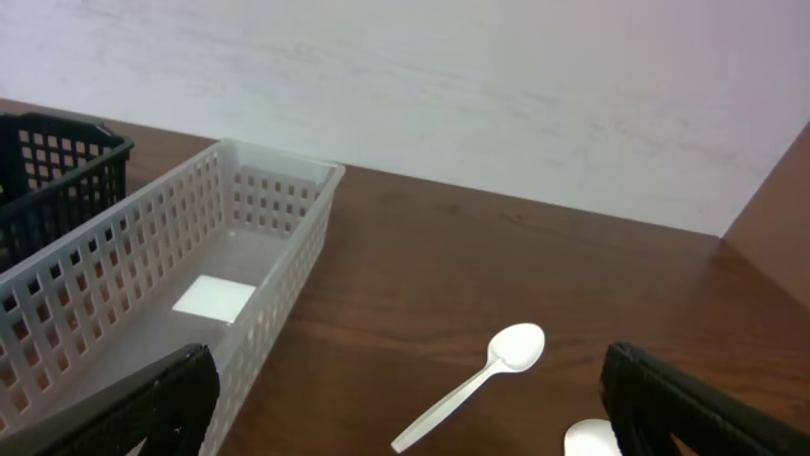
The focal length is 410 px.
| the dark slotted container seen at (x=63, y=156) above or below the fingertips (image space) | Above |
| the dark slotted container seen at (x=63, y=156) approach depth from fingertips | 28 centimeters |
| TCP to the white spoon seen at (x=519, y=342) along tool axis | 20 centimeters |
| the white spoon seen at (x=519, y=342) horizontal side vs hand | Right |
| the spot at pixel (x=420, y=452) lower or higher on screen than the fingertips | Lower |
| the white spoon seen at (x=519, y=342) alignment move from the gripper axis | 10 centimeters right; 16 centimeters down |
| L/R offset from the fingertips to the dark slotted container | 30 centimeters left |
